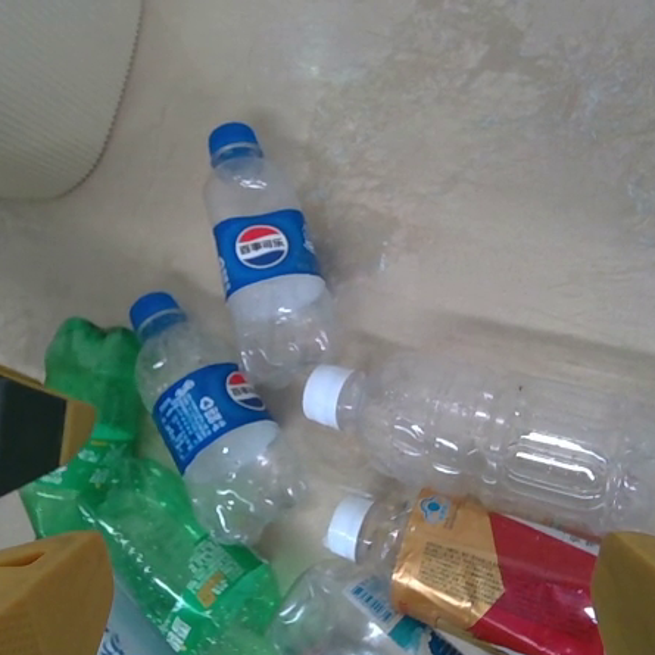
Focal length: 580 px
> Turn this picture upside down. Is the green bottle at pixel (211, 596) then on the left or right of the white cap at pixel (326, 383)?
Right
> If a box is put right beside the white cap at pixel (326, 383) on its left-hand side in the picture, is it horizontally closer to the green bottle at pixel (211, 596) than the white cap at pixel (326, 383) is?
Yes
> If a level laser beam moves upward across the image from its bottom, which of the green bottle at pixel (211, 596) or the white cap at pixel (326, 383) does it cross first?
The green bottle
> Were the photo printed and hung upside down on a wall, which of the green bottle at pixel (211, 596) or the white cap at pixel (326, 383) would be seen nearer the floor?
The white cap
